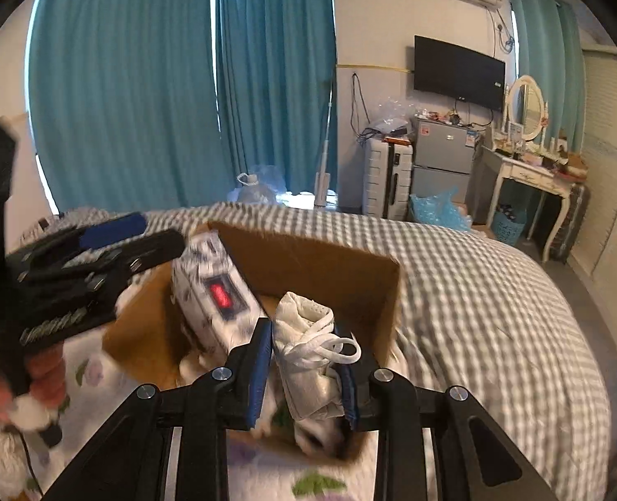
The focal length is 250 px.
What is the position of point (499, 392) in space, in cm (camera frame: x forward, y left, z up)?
(18.0, -20.5, -14.7)

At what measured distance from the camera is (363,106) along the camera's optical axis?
5.235ft

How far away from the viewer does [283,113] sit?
1.782m

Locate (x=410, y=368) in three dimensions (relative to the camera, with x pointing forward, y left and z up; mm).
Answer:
(243, -114, -128)

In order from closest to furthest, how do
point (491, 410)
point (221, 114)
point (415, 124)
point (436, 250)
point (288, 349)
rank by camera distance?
1. point (288, 349)
2. point (491, 410)
3. point (436, 250)
4. point (415, 124)
5. point (221, 114)

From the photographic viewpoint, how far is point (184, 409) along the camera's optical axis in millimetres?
60

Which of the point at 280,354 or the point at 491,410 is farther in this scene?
the point at 491,410

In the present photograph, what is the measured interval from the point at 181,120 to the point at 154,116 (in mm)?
258

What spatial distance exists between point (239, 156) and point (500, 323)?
212.2cm

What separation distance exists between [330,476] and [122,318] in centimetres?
23.6

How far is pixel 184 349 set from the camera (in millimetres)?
247

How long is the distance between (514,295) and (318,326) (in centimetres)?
35.1

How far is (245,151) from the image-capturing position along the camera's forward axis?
1.976 m

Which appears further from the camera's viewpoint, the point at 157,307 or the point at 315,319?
the point at 157,307

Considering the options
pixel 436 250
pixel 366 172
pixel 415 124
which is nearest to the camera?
pixel 436 250

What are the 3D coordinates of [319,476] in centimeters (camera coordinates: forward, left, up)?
(16.5, -1.2, -20.8)

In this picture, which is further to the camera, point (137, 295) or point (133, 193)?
point (133, 193)

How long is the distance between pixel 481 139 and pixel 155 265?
2074mm

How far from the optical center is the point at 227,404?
0.212 feet

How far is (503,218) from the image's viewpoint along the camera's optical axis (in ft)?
4.451

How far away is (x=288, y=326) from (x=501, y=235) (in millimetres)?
1863

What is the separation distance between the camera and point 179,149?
4.508ft

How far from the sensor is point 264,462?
175 millimetres
